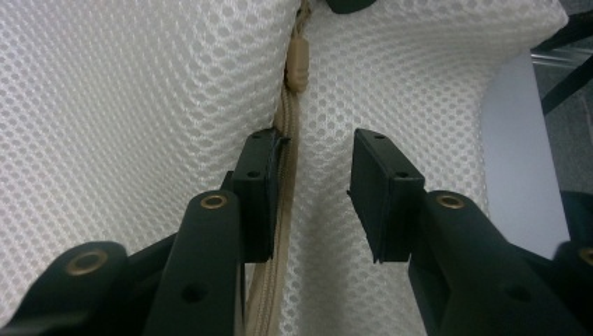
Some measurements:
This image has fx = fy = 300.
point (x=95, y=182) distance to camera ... 5.3 inches
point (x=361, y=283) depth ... 4.5 inches
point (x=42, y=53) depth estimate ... 5.2 inches
